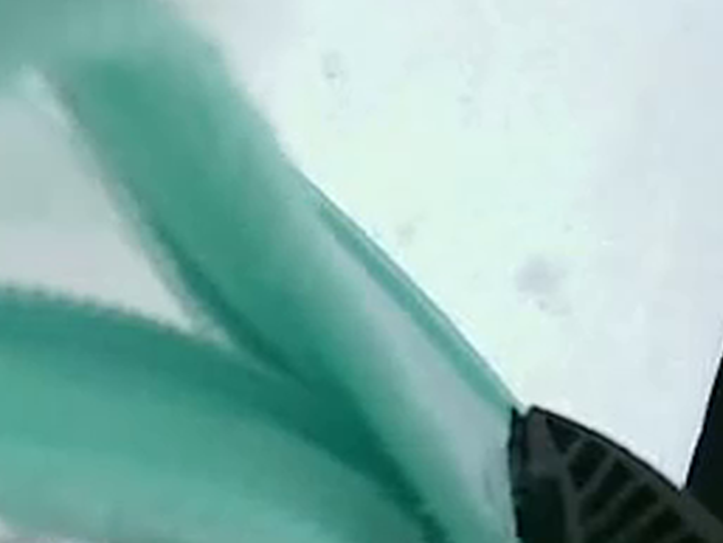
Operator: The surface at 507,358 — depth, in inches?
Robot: 16.5 in
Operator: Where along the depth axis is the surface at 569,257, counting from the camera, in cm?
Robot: 42.3 cm
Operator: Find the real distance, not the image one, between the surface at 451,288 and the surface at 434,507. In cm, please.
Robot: 28.2 cm
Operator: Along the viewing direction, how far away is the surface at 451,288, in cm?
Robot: 39.7 cm
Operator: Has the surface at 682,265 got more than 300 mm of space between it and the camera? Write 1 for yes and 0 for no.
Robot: 1
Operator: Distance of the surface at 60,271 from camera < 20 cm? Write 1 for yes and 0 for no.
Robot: 0
